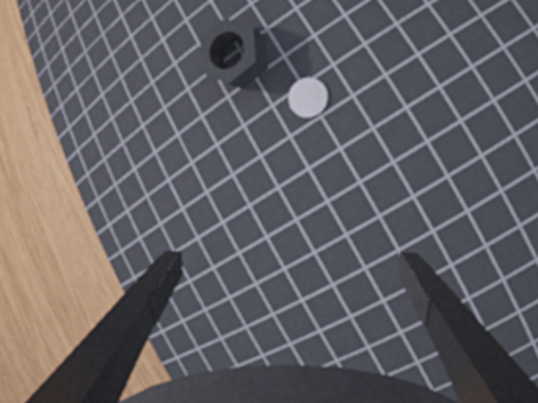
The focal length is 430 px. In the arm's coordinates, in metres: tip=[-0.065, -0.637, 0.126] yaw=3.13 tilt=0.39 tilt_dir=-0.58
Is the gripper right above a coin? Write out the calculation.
Coin: pixel (308, 98)
Where the gripper would land: (359, 219)
Gap right in the picture ≈ -0.032 m
Gap up in the picture ≈ 0.074 m
Picture right, in the arm's axes = (cos(yaw), sin(yaw)) = (cos(3.13), sin(3.13)) = (-1.000, 0.012)
Picture up, in the arm's axes = (-sin(yaw), cos(yaw)) = (-0.012, -1.000)
Move = gap right · picture right + gap up · picture up = -0.032 · (-1.000, 0.012) + 0.074 · (-0.012, -1.000) = (0.031, -0.074) m
New position = tip + move = (-0.065, -0.637) + (0.031, -0.074) = (-0.034, -0.711) m
Length of the move = √(0.031² + (-0.074)²) = 0.080 m
Lined up (within 0.02 m)? 0.080 ≥ 0.02, so no
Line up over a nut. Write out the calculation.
Nut: pixel (220, 46)
Where the gripper would land: (359, 219)
Gap right in the picture ≈ -0.090 m
Gap up in the picture ≈ 0.111 m
Picture right, in the arm's axes = (cos(yaw), sin(yaw)) = (cos(3.13), sin(3.13)) = (-1.000, 0.012)
Picture up, in the arm's axes = (-sin(yaw), cos(yaw)) = (-0.012, -1.000)
Move = gap right · picture right + gap up · picture up = -0.090 · (-1.000, 0.012) + 0.111 · (-0.012, -1.000) = (0.089, -0.112) m
New position = tip + move = (-0.065, -0.637) + (0.089, -0.112) = (0.024, -0.749) m
Length of the move = √(0.089² + (-0.112)²) = 0.143 m
Lined up to begin with (within 0.02 m)? 0.143 ≥ 0.02, so no
